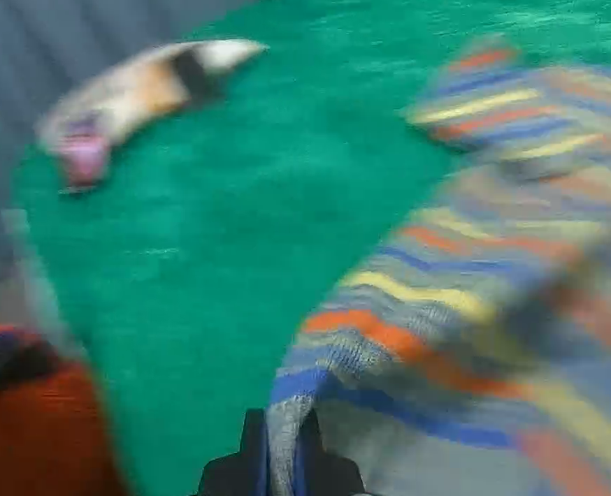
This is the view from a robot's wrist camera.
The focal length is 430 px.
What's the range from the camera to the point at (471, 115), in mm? Close to 329 millimeters.
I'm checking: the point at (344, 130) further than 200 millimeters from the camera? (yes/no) yes
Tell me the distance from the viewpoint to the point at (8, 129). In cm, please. That's 136.6 centimeters.
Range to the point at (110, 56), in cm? I'd estimate 154.3 centimeters.
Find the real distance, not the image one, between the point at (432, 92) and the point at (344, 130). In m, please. approx 0.090 meters
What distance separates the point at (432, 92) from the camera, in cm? It's 35.6 centimeters away.
